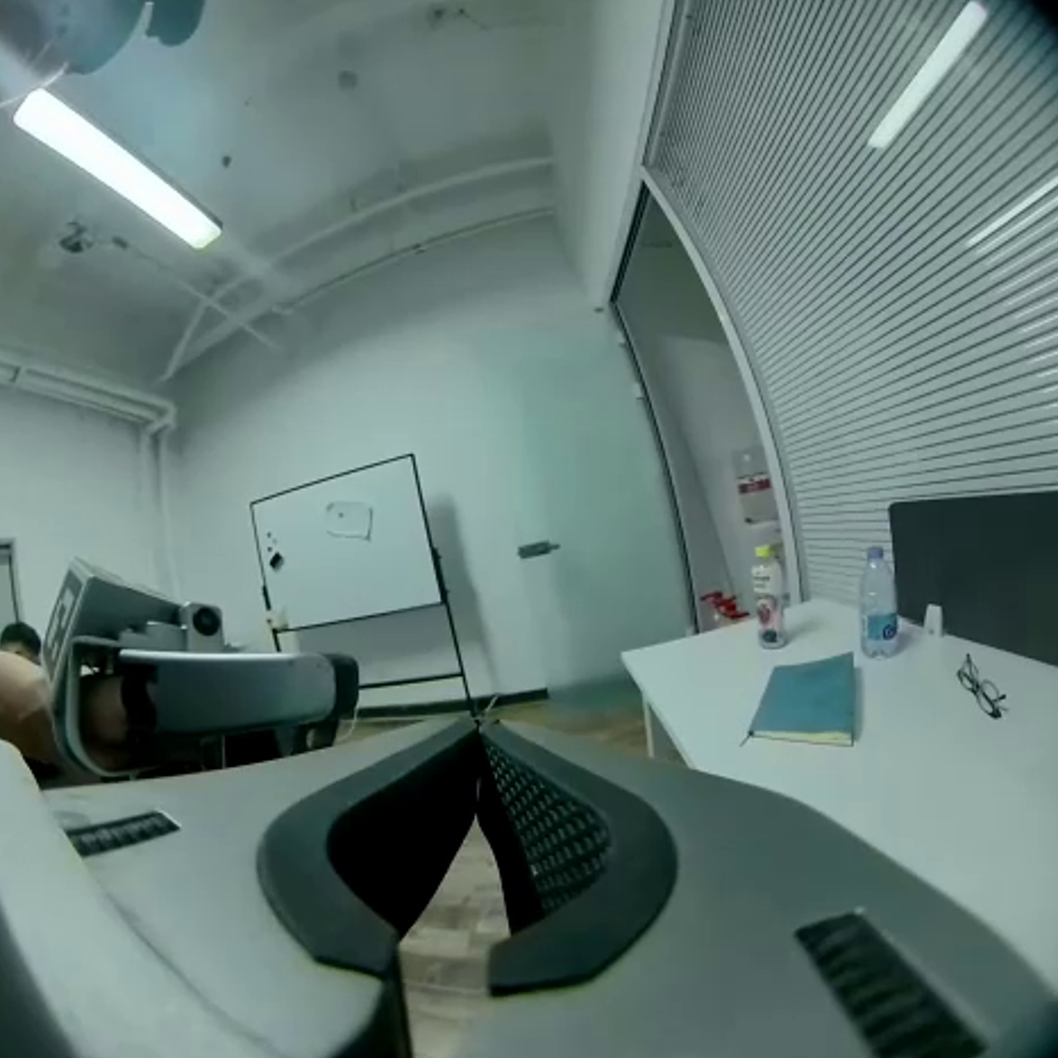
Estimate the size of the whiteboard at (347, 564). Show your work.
True size ~ 86.8 cm
Edges: (331, 478), (358, 619)
Apparent size = sqrt((358 - 331)**2 + (619 - 478)**2) = 144 px
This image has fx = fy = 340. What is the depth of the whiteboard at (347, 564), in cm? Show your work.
Depth = focal length * true size / apparent size = 340 * 86.8 / 144 = 204.9 cm
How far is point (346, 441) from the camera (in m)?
2.266
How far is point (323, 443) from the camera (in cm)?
228.9
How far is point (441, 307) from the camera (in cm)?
215.3
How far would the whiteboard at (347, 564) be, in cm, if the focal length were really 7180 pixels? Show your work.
Depth = focal length * true size / apparent size = 7180 * 86.8 / 144 = 4327.9 cm
